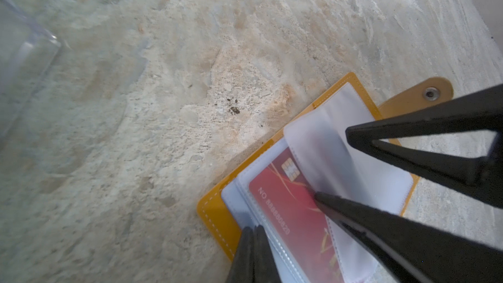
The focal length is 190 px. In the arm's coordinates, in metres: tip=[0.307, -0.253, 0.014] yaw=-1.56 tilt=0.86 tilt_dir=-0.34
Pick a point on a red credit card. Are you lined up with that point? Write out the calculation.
Red credit card: at (281, 191)
Spot straight below the gripper: (244, 234)
Error right in the image ≈ 0.017 m
Error up in the image ≈ 0.021 m
Image right, in the arm's axes = (cos(yaw), sin(yaw)) = (cos(-1.56), sin(-1.56)) = (0.011, -1.000)
Image up, in the arm's axes = (-sin(yaw), cos(yaw)) = (1.000, 0.011)
Move = error right × image right + error up × image up = 0.017 × (0.011, -1.000) + 0.021 × (1.000, 0.011) = (0.021, -0.017) m
Goal = tip + move = (0.307, -0.253) + (0.021, -0.017) = (0.328, -0.270) m
Length of the move = √(0.021² + (-0.017)²) = 0.027 m
Lined up (within 0.02 m)? 0.027 ≥ 0.02, so no
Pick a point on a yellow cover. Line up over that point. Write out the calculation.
Yellow cover: at (212, 210)
Spot straight below the gripper: (244, 234)
Error right in the image ≈ -0.019 m
Error up in the image ≈ 0.012 m
Image right, in the arm's axes = (cos(yaw), sin(yaw)) = (cos(-1.56), sin(-1.56)) = (0.011, -1.000)
Image up, in the arm's axes = (-sin(yaw), cos(yaw)) = (1.000, 0.011)
Move = error right × image right + error up × image up = -0.019 × (0.011, -1.000) + 0.012 × (1.000, 0.011) = (0.012, 0.019) m
Goal = tip + move = (0.307, -0.253) + (0.012, 0.019) = (0.319, -0.234) m
Length of the move = √(0.012² + 0.019²) = 0.022 m
Lined up before the move (within 0.02 m)? 0.022 ≥ 0.02, so no
